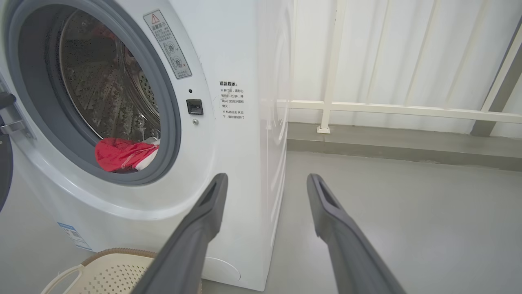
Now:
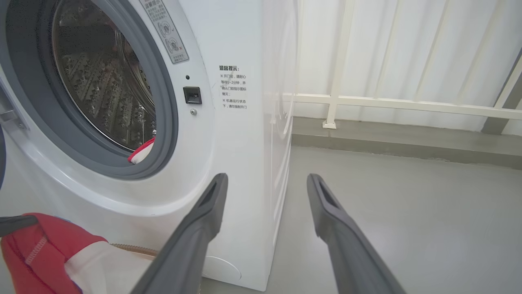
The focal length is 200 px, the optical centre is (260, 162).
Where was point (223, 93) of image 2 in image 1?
[223, 105]
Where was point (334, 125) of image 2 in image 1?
[328, 130]
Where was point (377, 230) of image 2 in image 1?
[371, 231]
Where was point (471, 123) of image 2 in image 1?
[460, 126]
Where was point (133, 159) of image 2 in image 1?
[138, 166]
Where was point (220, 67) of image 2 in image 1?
[220, 82]
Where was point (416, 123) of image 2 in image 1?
[407, 127]
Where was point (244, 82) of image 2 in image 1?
[241, 96]
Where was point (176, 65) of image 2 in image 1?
[180, 80]
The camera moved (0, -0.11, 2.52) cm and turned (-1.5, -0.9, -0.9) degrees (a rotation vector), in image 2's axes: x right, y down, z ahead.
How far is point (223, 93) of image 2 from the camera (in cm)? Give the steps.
Same point in image 1: (223, 105)
Lens distortion: small
With the camera's turn undone = (223, 105) rotated by (1.5, 0.9, 0.9) degrees = (227, 99)
Parallax in y = 99 - 93 = 6 px, too small to triangulate
Depth ≈ 23.0 cm
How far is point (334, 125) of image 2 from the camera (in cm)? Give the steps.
Same point in image 1: (328, 130)
Lens distortion: small
With the camera's turn undone = (328, 130) rotated by (1.5, 0.9, 0.9) degrees = (332, 126)
Parallax in x = 332 - 334 = -2 px, too small to triangulate
Depth ≈ 115.4 cm
